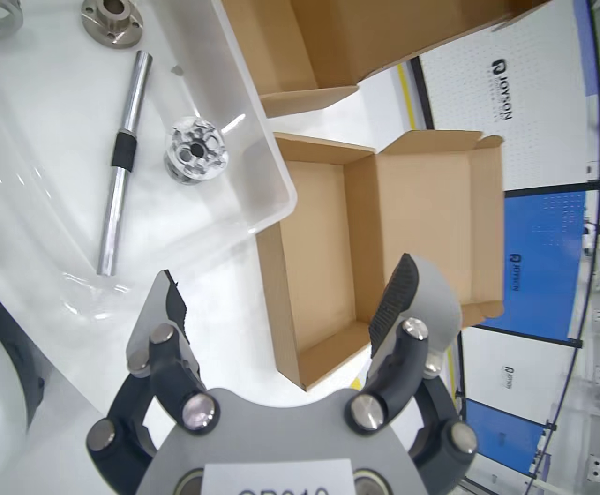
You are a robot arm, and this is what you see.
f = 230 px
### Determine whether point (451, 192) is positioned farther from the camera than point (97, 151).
Yes

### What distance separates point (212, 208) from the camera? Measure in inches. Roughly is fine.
10 in

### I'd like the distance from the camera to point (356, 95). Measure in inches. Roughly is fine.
17 in

